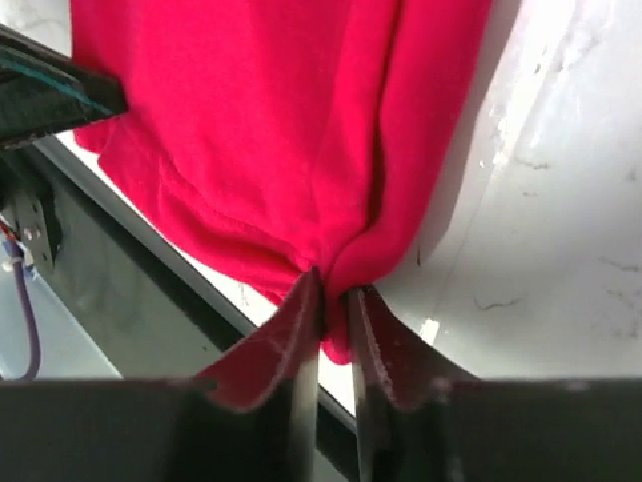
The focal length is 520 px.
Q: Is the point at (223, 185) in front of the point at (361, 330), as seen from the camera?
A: No
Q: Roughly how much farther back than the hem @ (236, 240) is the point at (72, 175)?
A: The point at (72, 175) sits 120 mm further back.
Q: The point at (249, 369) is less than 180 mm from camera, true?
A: Yes
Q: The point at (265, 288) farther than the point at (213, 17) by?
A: The point at (265, 288) is 27 mm farther back.
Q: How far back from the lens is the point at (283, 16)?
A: The camera is 125 mm from the point at (283, 16).
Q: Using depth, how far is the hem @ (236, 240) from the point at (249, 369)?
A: ~90 mm
